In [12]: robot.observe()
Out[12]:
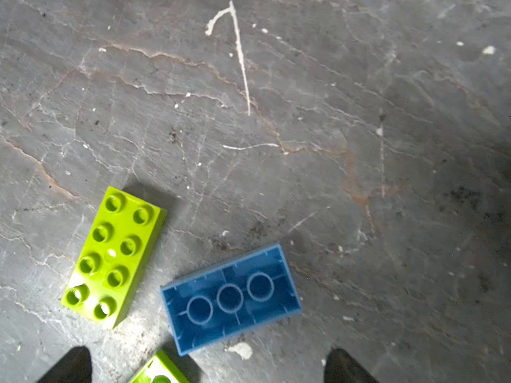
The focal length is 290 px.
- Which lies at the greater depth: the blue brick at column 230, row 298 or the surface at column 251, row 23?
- The surface at column 251, row 23
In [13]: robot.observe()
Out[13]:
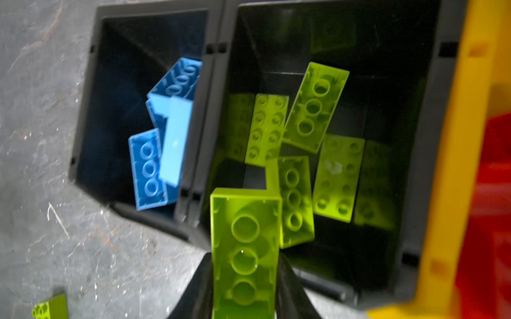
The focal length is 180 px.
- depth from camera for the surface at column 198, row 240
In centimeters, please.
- Approx. 13.1 centimeters
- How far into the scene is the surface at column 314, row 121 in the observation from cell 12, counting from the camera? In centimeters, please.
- Approx. 17.8 centimeters
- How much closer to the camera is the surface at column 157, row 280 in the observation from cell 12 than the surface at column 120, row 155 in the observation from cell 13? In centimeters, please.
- 2.4 centimeters
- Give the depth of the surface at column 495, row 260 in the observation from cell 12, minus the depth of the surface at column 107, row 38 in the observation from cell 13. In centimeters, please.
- 2.4 centimeters
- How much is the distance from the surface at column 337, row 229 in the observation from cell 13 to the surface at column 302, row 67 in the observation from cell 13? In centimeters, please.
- Approx. 13.8 centimeters
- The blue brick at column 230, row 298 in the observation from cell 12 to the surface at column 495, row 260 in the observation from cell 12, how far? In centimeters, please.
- Approx. 14.8 centimeters
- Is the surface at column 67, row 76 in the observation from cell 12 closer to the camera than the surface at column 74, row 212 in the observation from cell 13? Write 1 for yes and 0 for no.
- 1
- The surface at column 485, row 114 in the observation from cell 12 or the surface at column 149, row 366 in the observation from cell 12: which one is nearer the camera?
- The surface at column 149, row 366 in the observation from cell 12
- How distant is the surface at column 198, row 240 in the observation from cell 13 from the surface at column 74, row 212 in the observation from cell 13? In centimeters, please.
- Approx. 25.5 centimeters
